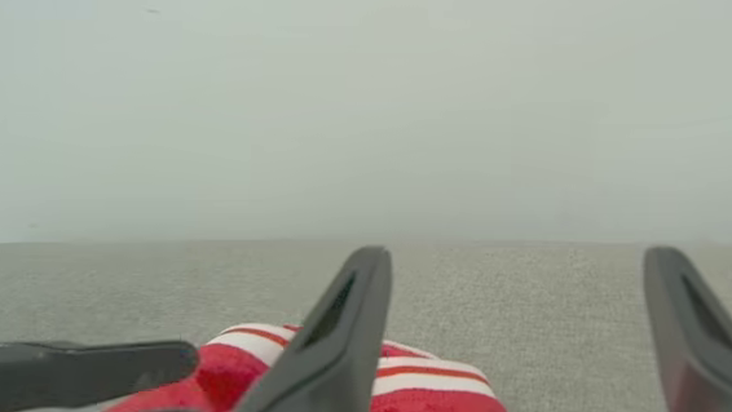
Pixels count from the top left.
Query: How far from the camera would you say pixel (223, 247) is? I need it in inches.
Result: 20.3 inches.
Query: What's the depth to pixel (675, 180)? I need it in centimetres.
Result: 52.5 centimetres.
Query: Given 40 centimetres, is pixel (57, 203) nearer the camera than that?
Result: No.
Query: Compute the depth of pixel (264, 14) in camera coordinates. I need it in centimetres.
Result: 61.0 centimetres.
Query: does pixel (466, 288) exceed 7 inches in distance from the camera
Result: Yes.
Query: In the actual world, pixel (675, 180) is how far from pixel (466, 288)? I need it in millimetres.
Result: 275 millimetres.
